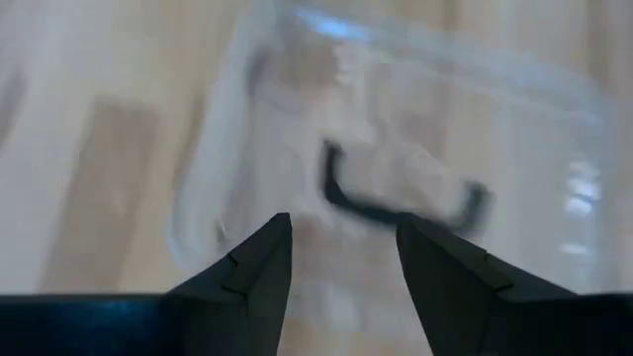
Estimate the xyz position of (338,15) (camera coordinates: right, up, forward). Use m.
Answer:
(0.016, 0.112, 0.222)

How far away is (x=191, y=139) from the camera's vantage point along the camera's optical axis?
0.200 meters

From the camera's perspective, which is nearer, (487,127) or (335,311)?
(335,311)

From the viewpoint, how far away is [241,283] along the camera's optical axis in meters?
0.062

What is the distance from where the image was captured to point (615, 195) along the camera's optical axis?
0.682 feet

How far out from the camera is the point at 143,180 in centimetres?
19.3

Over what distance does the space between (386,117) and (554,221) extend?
125mm

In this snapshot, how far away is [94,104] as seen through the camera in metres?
0.201

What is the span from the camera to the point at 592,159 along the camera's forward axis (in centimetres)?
21.2

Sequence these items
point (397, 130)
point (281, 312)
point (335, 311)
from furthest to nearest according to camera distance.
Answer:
point (397, 130) → point (335, 311) → point (281, 312)

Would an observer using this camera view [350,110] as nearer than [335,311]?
No

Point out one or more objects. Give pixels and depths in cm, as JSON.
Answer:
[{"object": "dark handle", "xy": [396, 210], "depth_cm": 19.9}]

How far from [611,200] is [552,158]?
1.78 inches

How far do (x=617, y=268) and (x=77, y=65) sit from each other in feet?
1.195

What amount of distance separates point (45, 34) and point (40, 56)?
16 mm

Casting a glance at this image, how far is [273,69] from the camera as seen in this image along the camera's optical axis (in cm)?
21.2

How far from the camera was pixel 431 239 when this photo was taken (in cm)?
8.3

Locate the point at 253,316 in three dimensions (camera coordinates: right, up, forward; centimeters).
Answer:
(-1.2, -2.7, 6.2)
